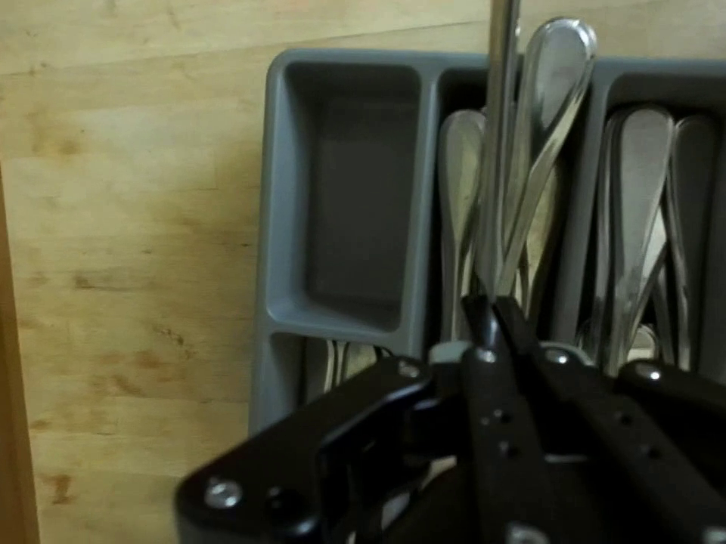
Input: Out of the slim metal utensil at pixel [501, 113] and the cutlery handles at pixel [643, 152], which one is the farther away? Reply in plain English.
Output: The cutlery handles is further.
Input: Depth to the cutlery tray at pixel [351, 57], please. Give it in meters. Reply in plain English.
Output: That's 0.227 m.
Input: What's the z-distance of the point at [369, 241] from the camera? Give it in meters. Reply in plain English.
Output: I'd say 0.271 m.
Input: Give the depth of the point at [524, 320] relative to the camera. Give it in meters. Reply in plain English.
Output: Looks like 0.149 m.
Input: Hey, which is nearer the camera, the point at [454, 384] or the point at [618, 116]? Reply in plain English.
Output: That's the point at [454, 384].
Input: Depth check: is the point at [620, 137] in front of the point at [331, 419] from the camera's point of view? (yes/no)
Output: No.
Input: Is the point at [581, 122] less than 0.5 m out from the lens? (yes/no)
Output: Yes.
